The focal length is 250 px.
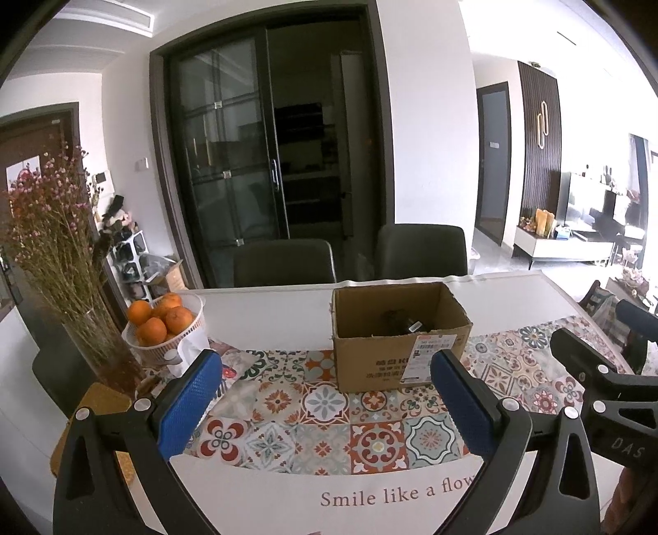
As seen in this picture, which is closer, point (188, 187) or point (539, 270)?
point (539, 270)

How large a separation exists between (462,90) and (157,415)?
184.8 centimetres

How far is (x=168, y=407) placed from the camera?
6.7 centimetres

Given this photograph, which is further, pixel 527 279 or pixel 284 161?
pixel 284 161

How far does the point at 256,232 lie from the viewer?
1.755 m

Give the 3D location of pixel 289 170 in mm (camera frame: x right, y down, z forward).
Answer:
(-265, -788, 1686)

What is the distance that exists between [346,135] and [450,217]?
35.38 inches

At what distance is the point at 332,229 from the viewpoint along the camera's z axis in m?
1.913

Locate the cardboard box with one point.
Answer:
(397, 333)

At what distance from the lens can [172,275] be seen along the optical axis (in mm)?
1663

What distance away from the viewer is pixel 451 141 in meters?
1.274

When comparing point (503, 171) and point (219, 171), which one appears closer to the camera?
point (219, 171)

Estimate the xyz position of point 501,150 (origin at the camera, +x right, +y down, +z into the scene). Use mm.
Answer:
(2557, -1886, 2682)

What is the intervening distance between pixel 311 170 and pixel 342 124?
408mm

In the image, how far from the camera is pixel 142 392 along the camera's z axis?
421mm

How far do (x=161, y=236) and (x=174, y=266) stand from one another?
0.888 feet

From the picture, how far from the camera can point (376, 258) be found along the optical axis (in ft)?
3.331

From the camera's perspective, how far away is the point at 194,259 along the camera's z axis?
181.8cm
